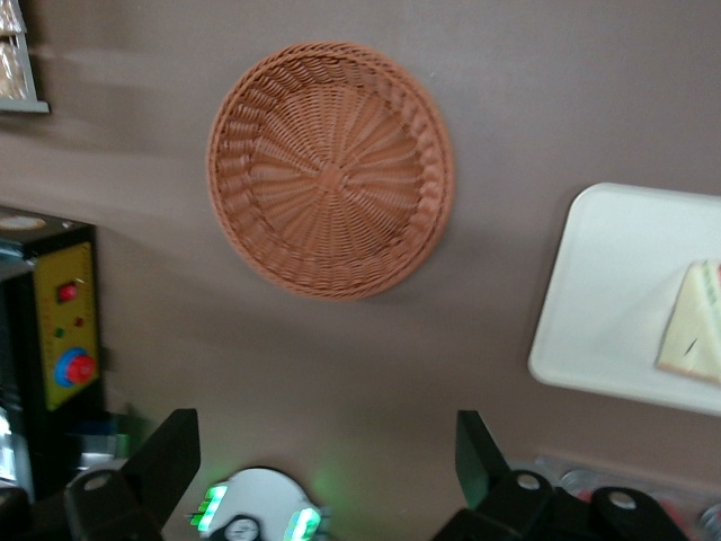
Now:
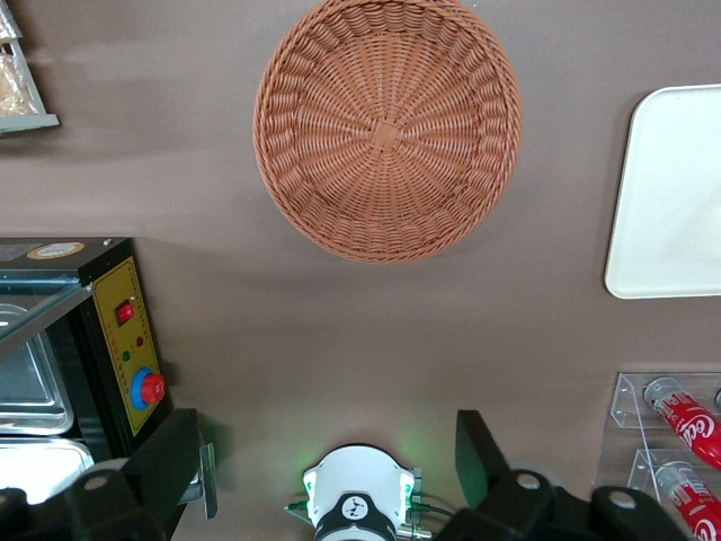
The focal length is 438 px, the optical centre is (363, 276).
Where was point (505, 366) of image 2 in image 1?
[423, 424]
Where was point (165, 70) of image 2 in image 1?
[147, 82]
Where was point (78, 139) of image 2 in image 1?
[63, 128]
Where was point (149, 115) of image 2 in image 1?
[127, 119]
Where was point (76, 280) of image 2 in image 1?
[19, 253]
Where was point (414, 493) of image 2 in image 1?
[319, 531]
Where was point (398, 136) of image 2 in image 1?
[342, 181]
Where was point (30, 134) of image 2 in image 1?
[23, 116]
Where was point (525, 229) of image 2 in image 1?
[457, 292]
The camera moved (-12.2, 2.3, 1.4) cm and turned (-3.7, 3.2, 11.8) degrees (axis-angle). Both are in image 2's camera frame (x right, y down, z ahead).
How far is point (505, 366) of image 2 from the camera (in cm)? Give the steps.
In image 1: (423, 424)
Lens distortion: small
Corrected for the turn = (423, 424) rotated by (3.7, -3.2, -11.8) degrees = (423, 380)
Parallax in x = 423 - 505 = -82 px
Pixels from centre = 423 - 363 = 60 px
Depth = (focal length * move right - pixels from centre * move ahead) / parallax = (438 * (-12.2) - 60 * 1.4) / (-82) = (-5343.6 - 84) / (-82) = -5427.6 / (-82) = 66.2 cm
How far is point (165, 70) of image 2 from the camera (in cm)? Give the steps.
In image 1: (147, 82)
Lens distortion: small
Corrected for the turn = (147, 82) rotated by (3.7, -3.2, -11.8) degrees = (68, 95)
Parallax in x = 68 - 165 = -97 px
Pixels from centre = 68 - 363 = -295 px
Depth = (focal length * move right - pixels from centre * move ahead) / parallax = (438 * (-12.2) - (-295) * 1.4) / (-97) = (-5343.6 - (-413)) / (-97) = -4930.6 / (-97) = 50.8 cm
